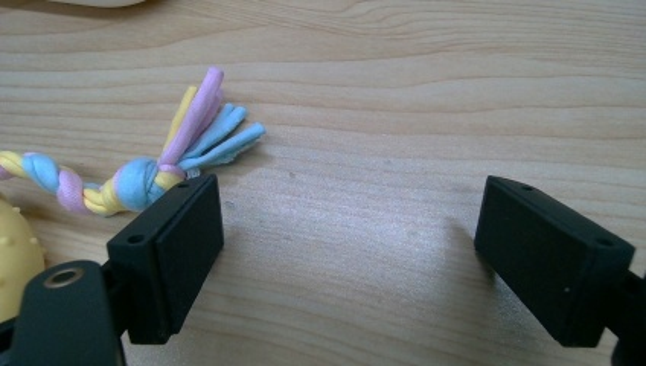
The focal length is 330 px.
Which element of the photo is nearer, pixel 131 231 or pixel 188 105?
pixel 131 231

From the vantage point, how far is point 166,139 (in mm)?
107

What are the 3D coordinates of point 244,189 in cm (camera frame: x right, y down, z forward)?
(-2.6, 0.2, 10.9)

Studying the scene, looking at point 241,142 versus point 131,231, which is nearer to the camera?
point 131,231

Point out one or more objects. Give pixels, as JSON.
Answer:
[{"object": "knobbly yellow ring", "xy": [14, 255]}]

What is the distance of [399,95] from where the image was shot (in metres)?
0.129

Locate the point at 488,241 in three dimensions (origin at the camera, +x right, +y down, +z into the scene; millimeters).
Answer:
(45, 16, 90)

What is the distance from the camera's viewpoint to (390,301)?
0.094m

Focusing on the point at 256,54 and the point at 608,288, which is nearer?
the point at 608,288

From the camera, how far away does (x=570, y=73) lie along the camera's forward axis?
5.30 inches

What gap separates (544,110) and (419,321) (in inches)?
3.71

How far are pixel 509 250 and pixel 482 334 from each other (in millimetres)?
29

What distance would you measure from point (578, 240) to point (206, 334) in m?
0.089

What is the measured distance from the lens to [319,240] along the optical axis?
0.335ft

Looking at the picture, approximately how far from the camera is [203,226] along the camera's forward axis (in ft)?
0.256

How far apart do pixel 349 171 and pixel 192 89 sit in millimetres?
62

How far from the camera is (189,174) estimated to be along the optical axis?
4.11 inches

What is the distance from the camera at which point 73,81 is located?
0.131 metres
